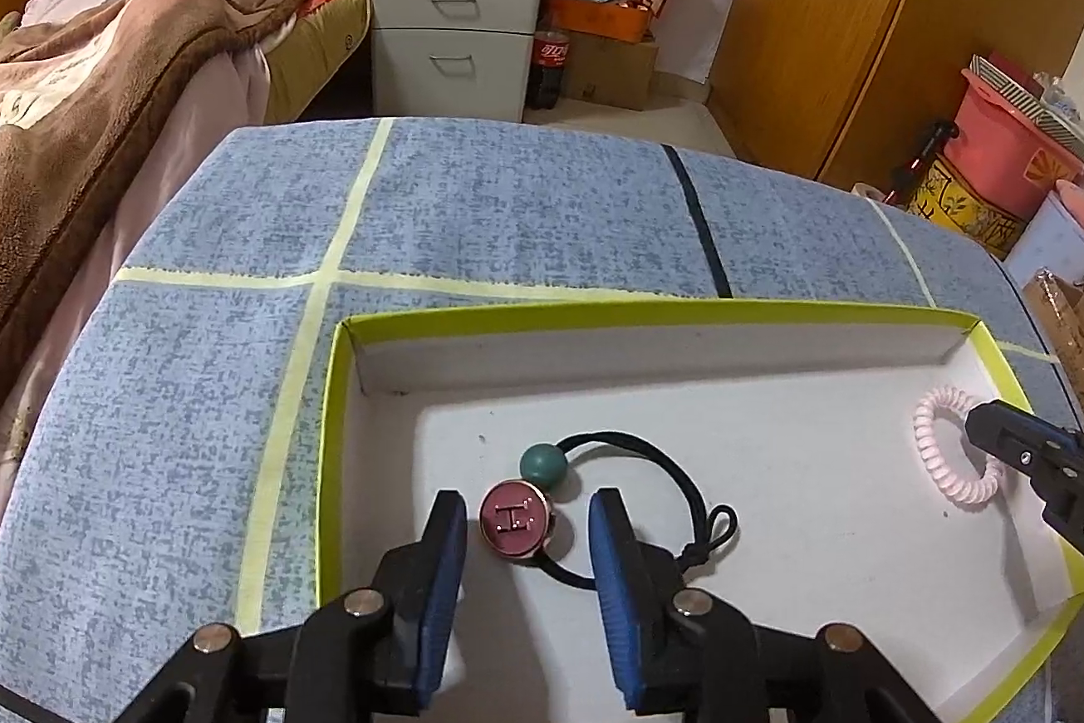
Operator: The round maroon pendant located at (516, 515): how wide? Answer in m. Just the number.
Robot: 0.019
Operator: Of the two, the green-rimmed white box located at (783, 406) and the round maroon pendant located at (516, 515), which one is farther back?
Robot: green-rimmed white box
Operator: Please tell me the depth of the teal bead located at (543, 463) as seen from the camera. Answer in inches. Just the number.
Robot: 5.2
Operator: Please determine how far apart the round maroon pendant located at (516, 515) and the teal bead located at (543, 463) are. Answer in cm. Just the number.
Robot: 1.6
